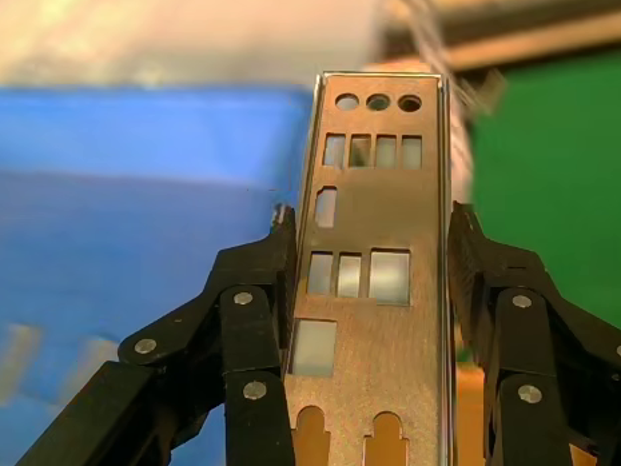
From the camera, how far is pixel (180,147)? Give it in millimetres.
367 mm

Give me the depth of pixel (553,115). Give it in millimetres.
671 mm

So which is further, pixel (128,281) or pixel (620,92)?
pixel (620,92)

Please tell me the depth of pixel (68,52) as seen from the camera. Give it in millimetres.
592 mm

